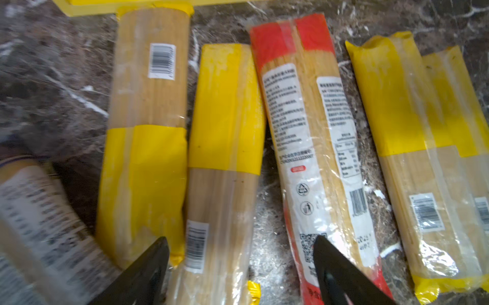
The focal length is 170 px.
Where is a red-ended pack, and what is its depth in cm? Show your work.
Pixel: (311, 122)
Edge pixels: (279, 171), (357, 154)
Size in pixels = √((357 − 279)² + (171 − 154)²) = 80 px
True size ≈ 7.6 cm
Depth = focal length × true size / size in pixels = 170 × 7.6 / 80 = 16.1 cm
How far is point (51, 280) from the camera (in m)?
0.117
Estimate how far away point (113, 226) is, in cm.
14.9
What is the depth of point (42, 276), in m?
0.116
